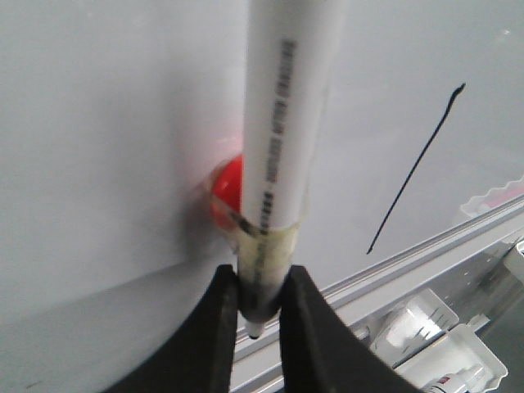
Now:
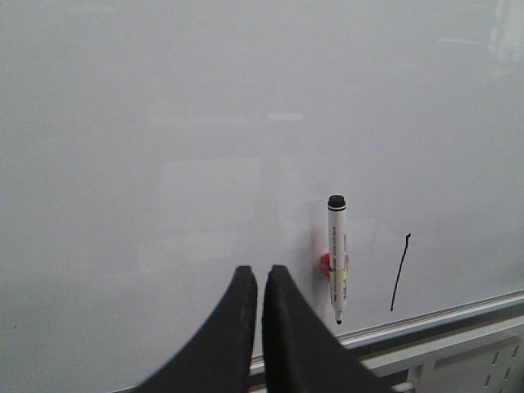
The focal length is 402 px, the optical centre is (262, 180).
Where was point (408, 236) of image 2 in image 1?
[457, 91]
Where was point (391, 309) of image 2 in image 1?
[369, 251]
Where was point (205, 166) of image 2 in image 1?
out of view
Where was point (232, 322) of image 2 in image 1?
on the gripper
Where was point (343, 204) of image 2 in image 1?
out of view
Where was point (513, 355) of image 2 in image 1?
[490, 261]
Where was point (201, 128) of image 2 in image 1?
out of view
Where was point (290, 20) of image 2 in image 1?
out of view
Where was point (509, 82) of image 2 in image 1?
out of view
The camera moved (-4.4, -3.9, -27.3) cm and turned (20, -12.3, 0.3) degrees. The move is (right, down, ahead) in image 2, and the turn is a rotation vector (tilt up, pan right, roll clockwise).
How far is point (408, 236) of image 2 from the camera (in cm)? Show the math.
In image 1: (457, 91)
Lens distortion: small
Without the rotation = (457, 91) rotated by (-20, 12.3, -0.3) degrees = (573, 230)
Disparity in x = 573 - 408 = 165 px
Pixels from centre = 573 - 262 = 311 px
Depth = (focal length * move right - pixels from centre * move ahead) / disparity = (402 * (-4.4) - 311 * (-27.3)) / 165 = (-1768.8 - (-8490.3)) / 165 = 6721.5 / 165 = 40.7 cm
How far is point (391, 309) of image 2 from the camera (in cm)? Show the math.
In image 1: (369, 251)
Lens distortion: small
Without the rotation = (369, 251) rotated by (-20, 12.3, -0.3) degrees = (495, 427)
Disparity in y = 427 - 309 = 118 px
Pixels from centre = 427 - 180 = 247 px
Depth = (focal length * move down - pixels from centre * move ahead) / disparity = (402 * (-3.9) - 247 * (-27.3)) / 118 = (-1567.8 - (-6743.1)) / 118 = 5175.3 / 118 = 43.9 cm
